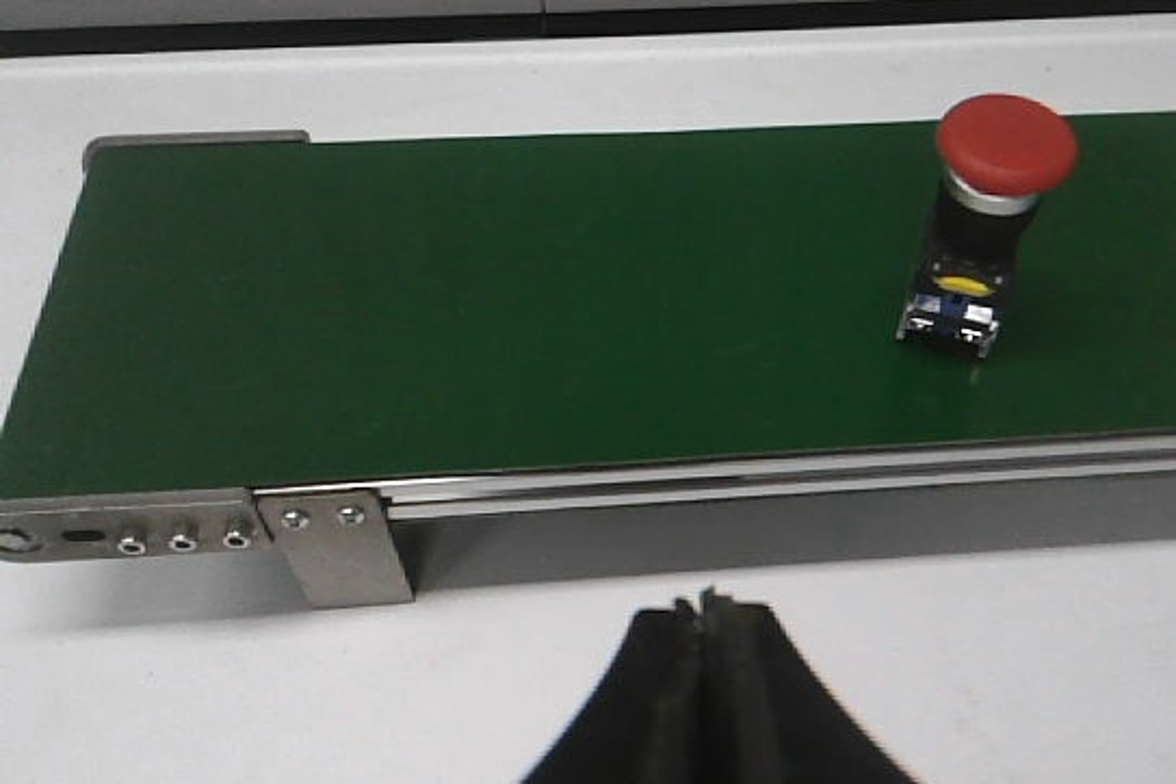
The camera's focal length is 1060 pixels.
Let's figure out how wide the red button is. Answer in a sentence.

For the red button, the width is 3.6cm.

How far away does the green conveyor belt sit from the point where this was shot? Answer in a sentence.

The camera sees the green conveyor belt at a depth of 34.7cm.

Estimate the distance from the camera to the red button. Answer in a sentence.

The red button appears at a camera distance of 29.0cm.

